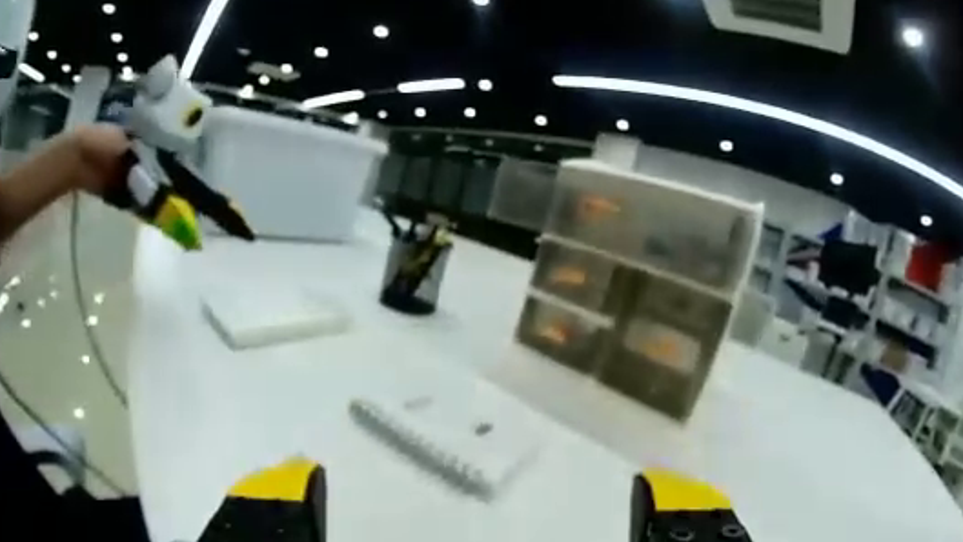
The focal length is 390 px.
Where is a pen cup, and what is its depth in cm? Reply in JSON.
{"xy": [412, 268], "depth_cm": 48.3}
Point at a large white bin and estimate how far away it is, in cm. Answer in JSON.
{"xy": [288, 177], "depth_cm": 67.1}
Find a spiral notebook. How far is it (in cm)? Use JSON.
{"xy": [448, 437], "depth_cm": 23.6}
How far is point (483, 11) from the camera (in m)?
2.978
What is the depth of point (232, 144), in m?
0.554
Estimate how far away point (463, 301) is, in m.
0.625
